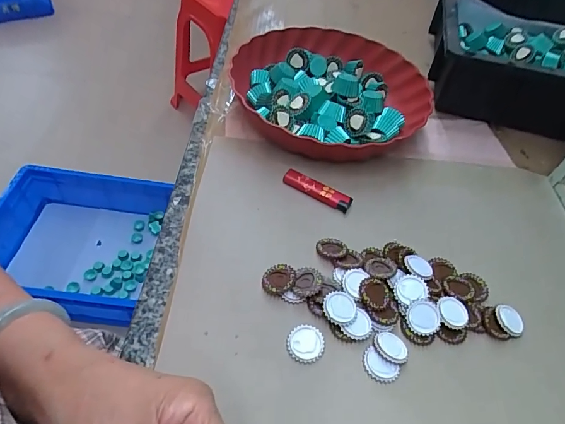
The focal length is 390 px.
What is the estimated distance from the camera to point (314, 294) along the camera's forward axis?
319 millimetres

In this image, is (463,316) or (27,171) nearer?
(463,316)

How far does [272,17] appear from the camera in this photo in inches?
27.87

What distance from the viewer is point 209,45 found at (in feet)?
5.152

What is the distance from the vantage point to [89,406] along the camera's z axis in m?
0.193

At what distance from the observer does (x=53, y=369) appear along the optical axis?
0.209 m

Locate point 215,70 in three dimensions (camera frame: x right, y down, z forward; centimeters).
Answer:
(-9.7, -20.4, 56.2)

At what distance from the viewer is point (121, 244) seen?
121.7cm

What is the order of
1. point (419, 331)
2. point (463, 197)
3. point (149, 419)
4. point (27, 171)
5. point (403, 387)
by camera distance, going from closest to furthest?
1. point (149, 419)
2. point (403, 387)
3. point (419, 331)
4. point (463, 197)
5. point (27, 171)

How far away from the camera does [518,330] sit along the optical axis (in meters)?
0.339

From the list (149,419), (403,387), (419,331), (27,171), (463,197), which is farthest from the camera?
(27,171)

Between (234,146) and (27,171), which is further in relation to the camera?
(27,171)

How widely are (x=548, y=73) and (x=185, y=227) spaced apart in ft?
1.532

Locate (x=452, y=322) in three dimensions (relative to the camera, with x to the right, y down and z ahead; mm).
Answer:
(142, 93, 326)

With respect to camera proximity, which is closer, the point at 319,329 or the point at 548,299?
the point at 319,329

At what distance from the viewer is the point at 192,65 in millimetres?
1839

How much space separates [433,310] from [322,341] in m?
0.099

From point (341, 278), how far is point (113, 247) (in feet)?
3.425

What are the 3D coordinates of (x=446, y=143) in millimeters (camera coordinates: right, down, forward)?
(217, -91, 516)

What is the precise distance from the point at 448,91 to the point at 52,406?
0.557 meters

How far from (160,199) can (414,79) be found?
0.912 metres

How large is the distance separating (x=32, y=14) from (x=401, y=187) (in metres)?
2.693

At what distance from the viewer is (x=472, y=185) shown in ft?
1.454
